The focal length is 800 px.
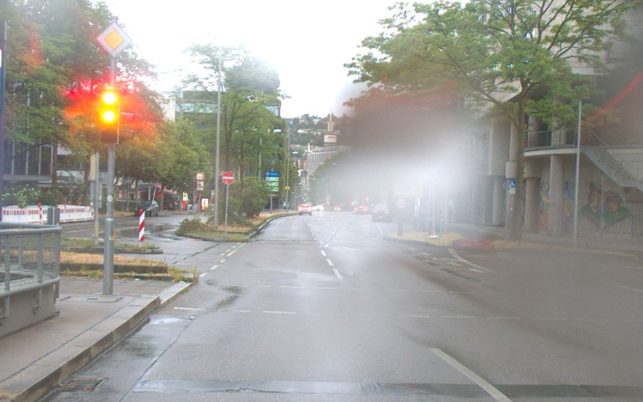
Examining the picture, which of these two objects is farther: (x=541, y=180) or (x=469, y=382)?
(x=541, y=180)

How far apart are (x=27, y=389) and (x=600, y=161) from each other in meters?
40.6

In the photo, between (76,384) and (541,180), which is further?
(541,180)

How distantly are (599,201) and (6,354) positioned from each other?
41458 millimetres

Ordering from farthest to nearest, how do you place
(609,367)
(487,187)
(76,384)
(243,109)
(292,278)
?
(487,187)
(243,109)
(292,278)
(609,367)
(76,384)

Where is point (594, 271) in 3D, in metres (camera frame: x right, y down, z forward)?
(8.00, 1.97, 23.67)

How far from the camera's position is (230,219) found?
48.2 m

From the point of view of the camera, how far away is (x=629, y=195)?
141ft

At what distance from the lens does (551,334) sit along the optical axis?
419 inches

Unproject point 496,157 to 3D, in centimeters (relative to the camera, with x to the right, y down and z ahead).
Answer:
(1444, -343, 6648)

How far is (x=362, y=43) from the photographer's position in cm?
4556

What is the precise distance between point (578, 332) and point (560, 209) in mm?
37025

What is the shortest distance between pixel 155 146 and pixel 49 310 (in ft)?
235

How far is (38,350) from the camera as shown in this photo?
783 centimetres

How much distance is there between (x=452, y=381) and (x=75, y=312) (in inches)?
205

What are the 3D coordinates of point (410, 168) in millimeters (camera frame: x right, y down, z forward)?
(4622, -1609, 41927)

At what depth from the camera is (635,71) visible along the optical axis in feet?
140

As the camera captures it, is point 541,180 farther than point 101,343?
Yes

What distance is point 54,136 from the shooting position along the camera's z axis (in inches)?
2119

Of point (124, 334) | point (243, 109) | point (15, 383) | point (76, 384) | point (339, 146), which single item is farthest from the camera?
point (243, 109)

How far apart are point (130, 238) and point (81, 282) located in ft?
38.1

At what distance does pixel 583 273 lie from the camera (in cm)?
2273

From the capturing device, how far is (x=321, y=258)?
87.0 ft
